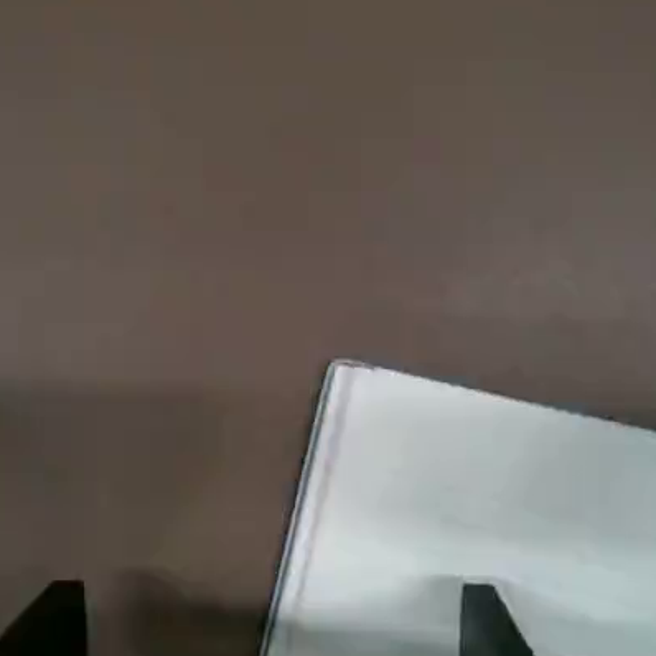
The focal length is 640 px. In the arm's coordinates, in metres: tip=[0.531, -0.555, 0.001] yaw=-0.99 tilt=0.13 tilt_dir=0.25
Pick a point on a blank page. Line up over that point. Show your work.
Blank page: pixel (650, 557)
Where the gripper would land: (277, 589)
Error right in the image ≈ 0.090 m
Error up in the image ≈ 0.009 m
Image right, in the arm's axes = (cos(yaw), sin(yaw)) = (cos(-0.99), sin(-0.99)) = (0.549, -0.836)
Image up, in the arm's axes = (-sin(yaw), cos(yaw)) = (0.836, 0.549)
Move = error right × image right + error up × image up = 0.090 × (0.549, -0.836) + 0.009 × (0.836, 0.549) = (0.057, -0.070) m
New position = tip + move = (0.531, -0.555) + (0.057, -0.070) = (0.588, -0.625) m
Distance to move = √(0.057² + (-0.070)²) = 0.090 m
Lined up to begin with (within 0.02 m)? 0.090 ≥ 0.02, so no
